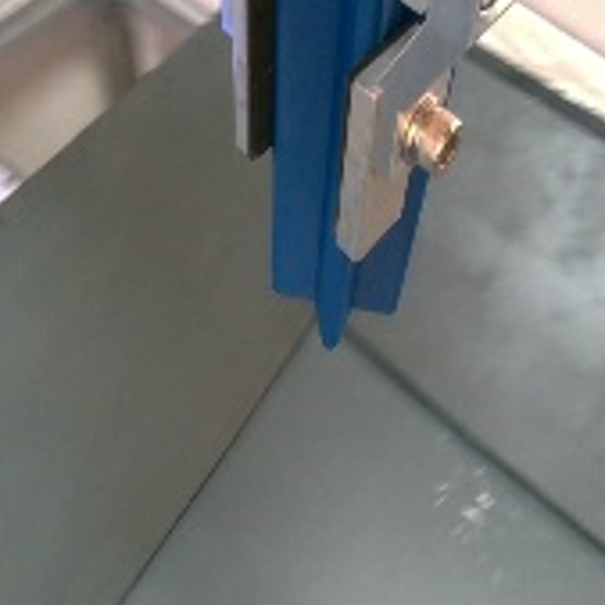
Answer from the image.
The spot at pixel (48,356) and the spot at pixel (213,581) differ in depth, and the closer of them is the spot at pixel (48,356).
Measured from the camera, the spot at pixel (127,173) is 37.9 cm away.
Weighing the spot at pixel (62,592) against the spot at pixel (12,102) for camera distance, the nearer is the spot at pixel (62,592).
The spot at pixel (302,599) is at a depth of 40.3 cm.
